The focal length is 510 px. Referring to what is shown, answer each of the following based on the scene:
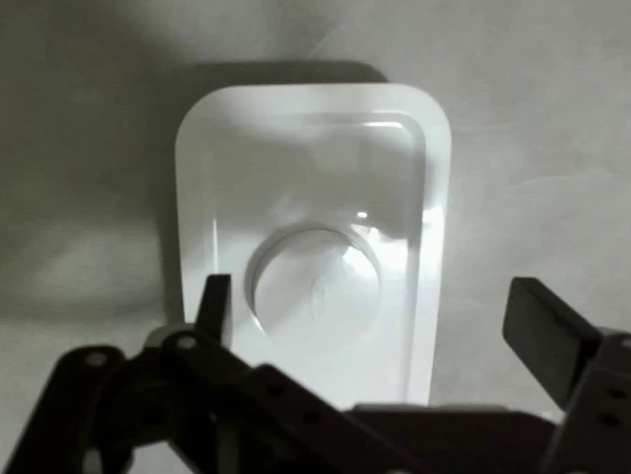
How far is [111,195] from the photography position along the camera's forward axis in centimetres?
21.4

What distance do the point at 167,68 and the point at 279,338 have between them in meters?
0.121

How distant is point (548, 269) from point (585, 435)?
19.7 cm

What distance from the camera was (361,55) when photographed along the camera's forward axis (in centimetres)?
21.5

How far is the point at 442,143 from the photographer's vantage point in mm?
213

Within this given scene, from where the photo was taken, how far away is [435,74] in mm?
223

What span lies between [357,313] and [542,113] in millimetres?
124

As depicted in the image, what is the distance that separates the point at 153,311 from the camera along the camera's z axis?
9.19 inches

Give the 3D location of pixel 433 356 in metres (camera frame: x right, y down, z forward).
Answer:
(0.061, 0.062, 0.269)

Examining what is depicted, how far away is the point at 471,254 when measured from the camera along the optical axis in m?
0.254

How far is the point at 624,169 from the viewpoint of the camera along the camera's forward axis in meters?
0.254

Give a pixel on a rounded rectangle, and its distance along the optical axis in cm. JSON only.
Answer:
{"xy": [312, 164], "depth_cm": 21.8}

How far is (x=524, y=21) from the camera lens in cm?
22.2

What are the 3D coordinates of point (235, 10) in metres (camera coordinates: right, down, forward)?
(-0.032, -0.090, 0.200)

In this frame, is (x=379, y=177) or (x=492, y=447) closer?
(x=492, y=447)

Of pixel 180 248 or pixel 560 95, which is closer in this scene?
pixel 180 248

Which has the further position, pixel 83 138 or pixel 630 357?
pixel 83 138

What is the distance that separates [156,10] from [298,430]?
17.5 centimetres
